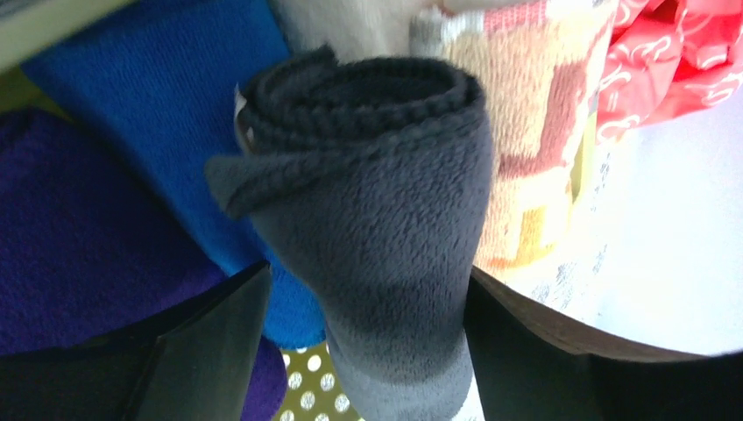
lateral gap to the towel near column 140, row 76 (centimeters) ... left 6.7
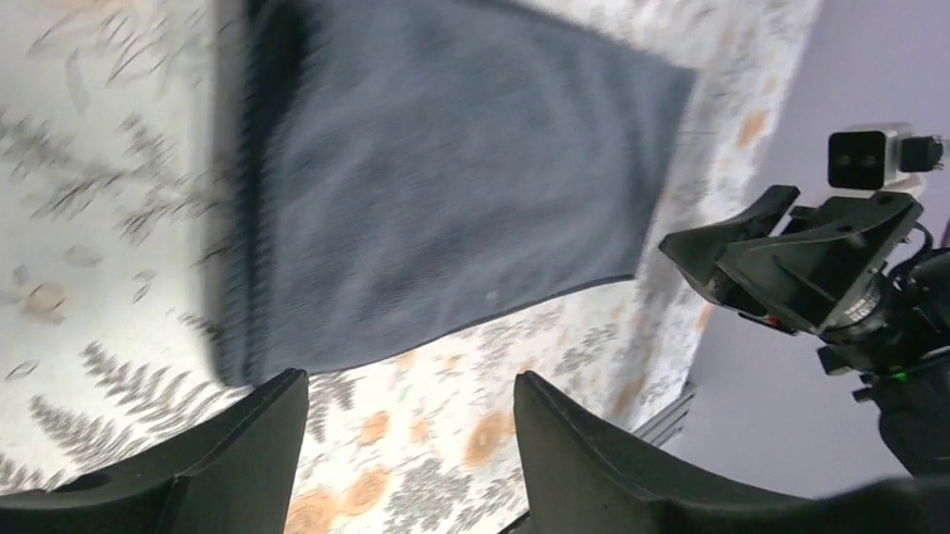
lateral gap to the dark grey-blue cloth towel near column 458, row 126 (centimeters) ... right 1.9
